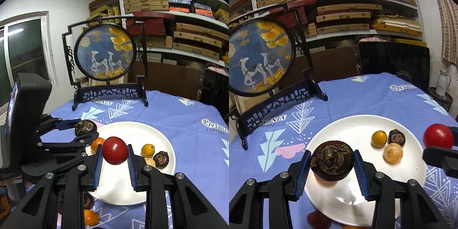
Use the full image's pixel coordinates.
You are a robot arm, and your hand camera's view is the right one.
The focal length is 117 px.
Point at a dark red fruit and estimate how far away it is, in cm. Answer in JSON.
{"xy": [318, 219], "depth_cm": 13.5}
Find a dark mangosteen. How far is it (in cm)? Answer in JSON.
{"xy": [333, 160], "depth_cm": 9.7}
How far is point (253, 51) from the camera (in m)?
0.275
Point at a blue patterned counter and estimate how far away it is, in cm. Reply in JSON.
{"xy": [342, 94], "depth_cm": 48.0}
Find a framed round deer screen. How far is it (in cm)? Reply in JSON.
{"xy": [256, 57], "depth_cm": 29.2}
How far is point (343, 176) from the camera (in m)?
0.097
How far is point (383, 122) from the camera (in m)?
0.276
